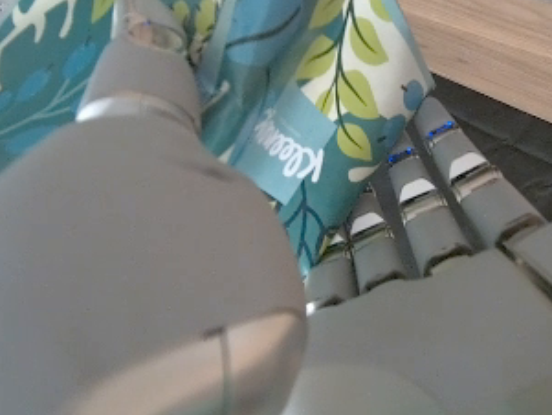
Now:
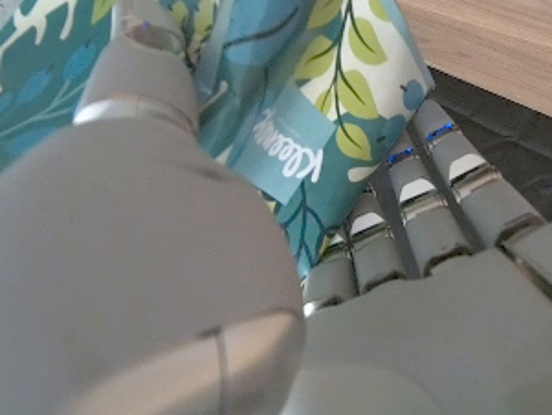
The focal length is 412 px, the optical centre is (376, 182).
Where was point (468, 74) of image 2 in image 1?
[466, 79]
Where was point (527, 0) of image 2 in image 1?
[526, 14]
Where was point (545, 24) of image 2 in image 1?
[543, 36]
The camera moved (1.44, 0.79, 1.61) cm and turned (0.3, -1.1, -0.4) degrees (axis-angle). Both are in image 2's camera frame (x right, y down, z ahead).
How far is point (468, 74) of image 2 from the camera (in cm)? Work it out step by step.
Match in image 1: (466, 79)
Lens distortion: small, but non-square pixels can throw off triangulation
Depth by eye: about 64.1 cm
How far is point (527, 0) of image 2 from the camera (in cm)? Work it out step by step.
Match in image 1: (526, 14)
Lens distortion: small, but non-square pixels can throw off triangulation
Depth by eye: about 37.2 cm
